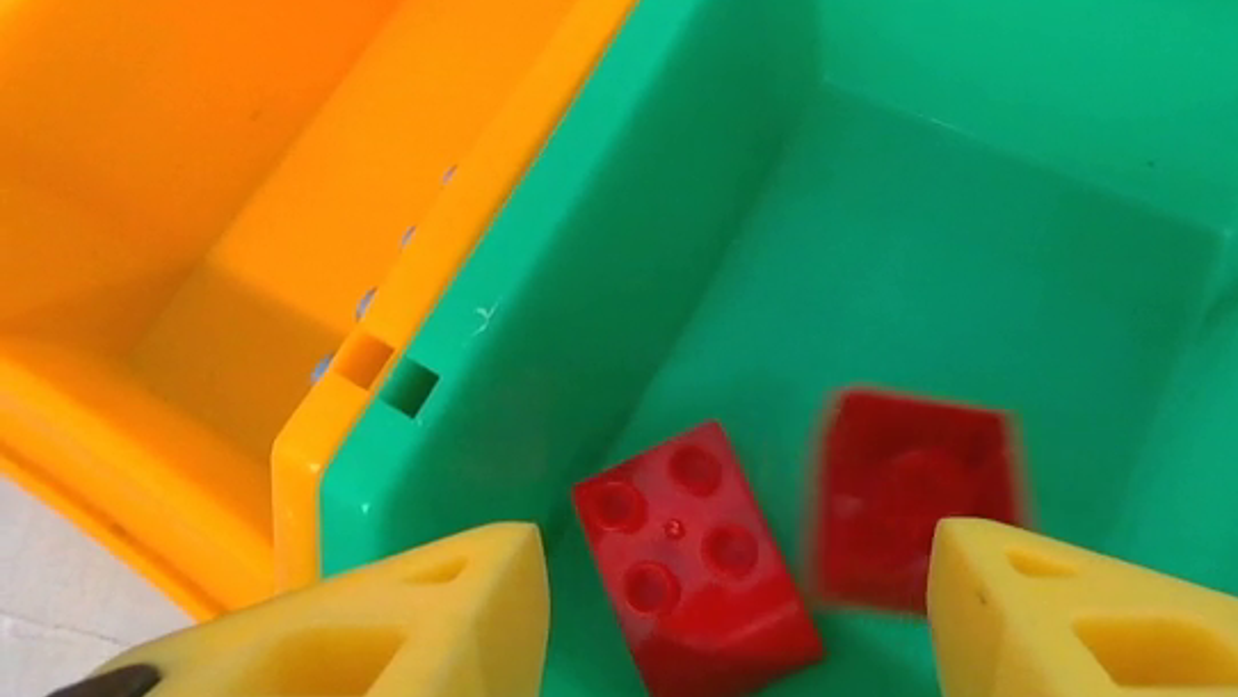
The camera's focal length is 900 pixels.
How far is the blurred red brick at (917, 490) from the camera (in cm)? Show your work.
Physical size: about 3.9 cm
Edges: (904, 611), (928, 399)
Apparent size = sqrt((928 - 904)^2 + (611 - 399)^2) = 213 px
Depth = focal length * physical size / apparent size = 900 * 3.9 / 213 = 16.5 cm
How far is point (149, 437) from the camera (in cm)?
17.0
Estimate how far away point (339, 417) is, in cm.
12.6
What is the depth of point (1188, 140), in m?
0.171
